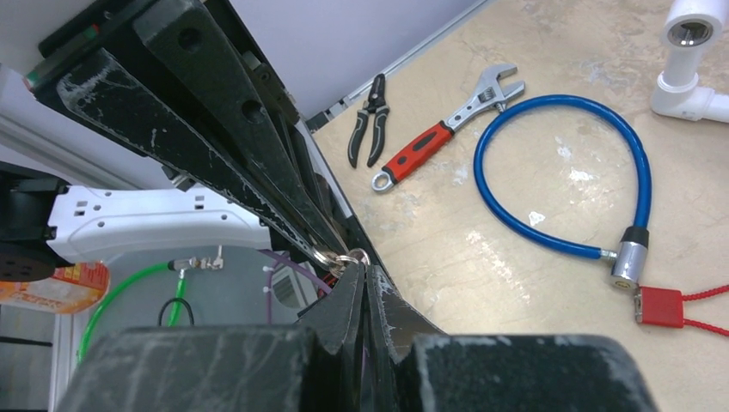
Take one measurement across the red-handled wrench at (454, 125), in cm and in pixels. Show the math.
Real size ≈ 25.5 cm
Opposite edges: (380, 192), (516, 70)
Apparent size = √((516 - 380)² + (192 - 70)²) = 183 px
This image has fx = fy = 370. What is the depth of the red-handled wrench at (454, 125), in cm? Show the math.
Distance from the camera = focal length · real size / apparent size = 370 · 25.5 / 183 = 51.6 cm
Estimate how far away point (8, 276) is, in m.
0.342
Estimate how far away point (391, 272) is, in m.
0.467
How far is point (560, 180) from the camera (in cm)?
42.7
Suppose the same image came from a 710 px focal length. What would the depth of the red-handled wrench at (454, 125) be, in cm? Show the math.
Distance from the camera = focal length · real size / apparent size = 710 · 25.5 / 183 = 98.9 cm
